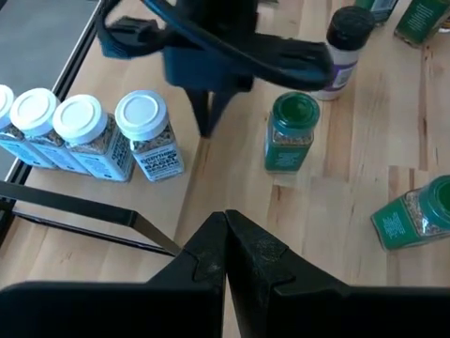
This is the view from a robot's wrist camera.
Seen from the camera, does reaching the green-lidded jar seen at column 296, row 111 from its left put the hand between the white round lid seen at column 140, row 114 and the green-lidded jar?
Yes
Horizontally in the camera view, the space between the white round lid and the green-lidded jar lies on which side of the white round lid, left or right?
Right
